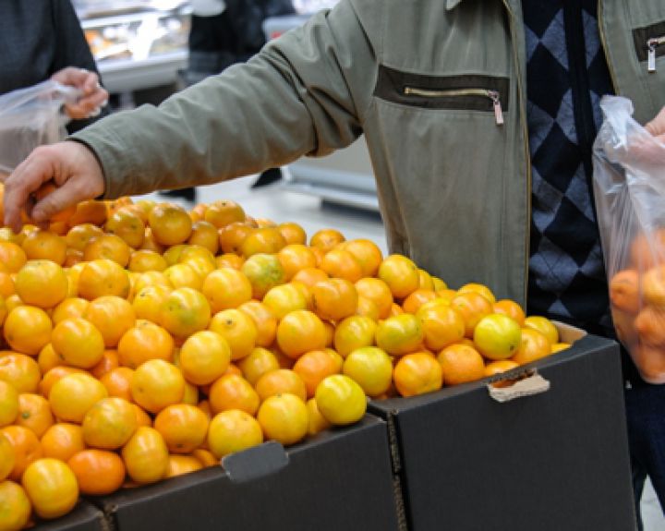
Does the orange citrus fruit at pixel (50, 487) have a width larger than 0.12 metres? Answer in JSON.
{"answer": false}
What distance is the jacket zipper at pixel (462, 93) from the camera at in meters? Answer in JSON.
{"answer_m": 1.85}
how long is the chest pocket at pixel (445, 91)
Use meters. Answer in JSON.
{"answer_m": 0.18}
